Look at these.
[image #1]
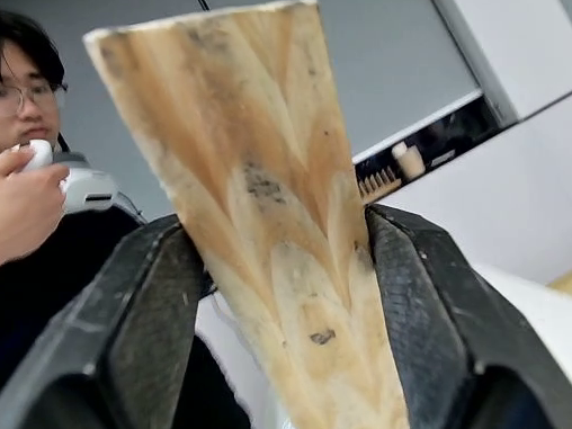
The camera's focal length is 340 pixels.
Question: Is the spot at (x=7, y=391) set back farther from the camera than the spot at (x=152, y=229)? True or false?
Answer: false

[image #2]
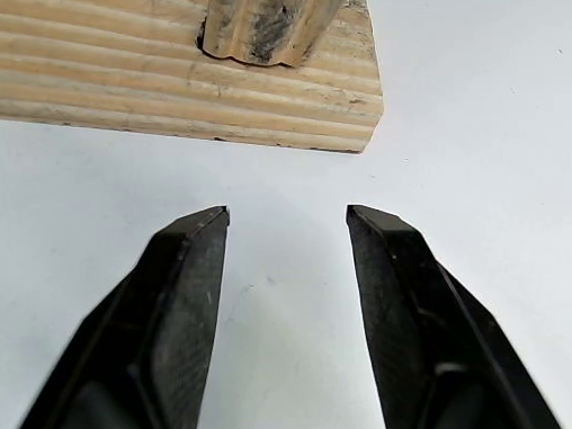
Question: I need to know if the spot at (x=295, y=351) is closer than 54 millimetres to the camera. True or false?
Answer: false

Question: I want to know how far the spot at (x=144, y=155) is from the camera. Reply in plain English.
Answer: 128 millimetres from the camera.

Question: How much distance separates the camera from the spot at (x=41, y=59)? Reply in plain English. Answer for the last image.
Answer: The spot at (x=41, y=59) sits about 115 millimetres away.

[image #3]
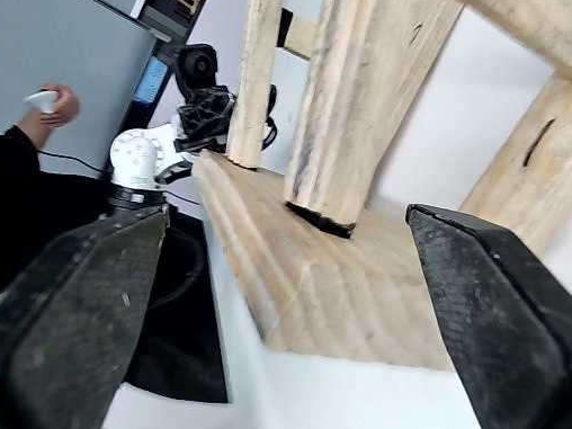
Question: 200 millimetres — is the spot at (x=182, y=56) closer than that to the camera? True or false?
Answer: false

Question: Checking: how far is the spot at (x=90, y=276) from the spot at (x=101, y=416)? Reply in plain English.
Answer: 29 millimetres

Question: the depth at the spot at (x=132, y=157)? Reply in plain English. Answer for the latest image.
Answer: Around 399 millimetres.

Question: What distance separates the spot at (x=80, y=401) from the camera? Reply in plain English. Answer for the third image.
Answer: About 62 millimetres from the camera.

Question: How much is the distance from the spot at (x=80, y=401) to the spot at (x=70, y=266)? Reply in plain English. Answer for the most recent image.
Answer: I get 24 millimetres.

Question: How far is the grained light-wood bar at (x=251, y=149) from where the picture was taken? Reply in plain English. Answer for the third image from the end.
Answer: 74 millimetres or so.

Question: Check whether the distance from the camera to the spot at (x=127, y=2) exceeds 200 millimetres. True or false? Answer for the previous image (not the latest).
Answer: false

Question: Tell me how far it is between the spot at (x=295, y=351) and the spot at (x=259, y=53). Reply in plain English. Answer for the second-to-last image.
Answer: That's roughly 103 millimetres.

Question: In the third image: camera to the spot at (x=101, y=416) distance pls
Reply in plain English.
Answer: About 69 millimetres from the camera.

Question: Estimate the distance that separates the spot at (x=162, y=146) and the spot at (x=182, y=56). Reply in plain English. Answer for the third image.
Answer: roughly 111 millimetres

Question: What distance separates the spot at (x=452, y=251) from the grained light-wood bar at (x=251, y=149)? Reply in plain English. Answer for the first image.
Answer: Best guess: 46 millimetres.

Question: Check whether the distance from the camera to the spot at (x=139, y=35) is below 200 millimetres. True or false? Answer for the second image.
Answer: true

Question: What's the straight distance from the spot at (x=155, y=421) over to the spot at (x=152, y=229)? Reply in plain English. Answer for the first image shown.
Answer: Straight line: 38 millimetres.

